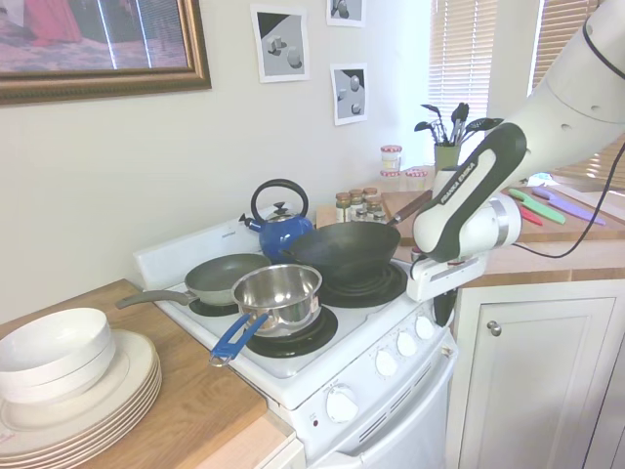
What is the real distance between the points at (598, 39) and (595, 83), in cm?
4.1
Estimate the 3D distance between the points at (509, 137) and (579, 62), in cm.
9.9
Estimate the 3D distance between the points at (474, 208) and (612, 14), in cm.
24.8
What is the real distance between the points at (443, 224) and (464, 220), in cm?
3.2
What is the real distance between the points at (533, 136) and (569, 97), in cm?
5.2
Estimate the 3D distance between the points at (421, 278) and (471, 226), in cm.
17.1
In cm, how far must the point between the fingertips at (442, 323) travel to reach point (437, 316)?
2.6
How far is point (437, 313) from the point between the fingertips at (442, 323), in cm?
3.3
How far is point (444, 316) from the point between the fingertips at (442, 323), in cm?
3.3
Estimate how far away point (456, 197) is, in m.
0.549
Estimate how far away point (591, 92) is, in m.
0.401
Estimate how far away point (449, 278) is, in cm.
76.6
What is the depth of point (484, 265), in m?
0.809
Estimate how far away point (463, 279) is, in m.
0.790
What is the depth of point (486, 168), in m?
0.498
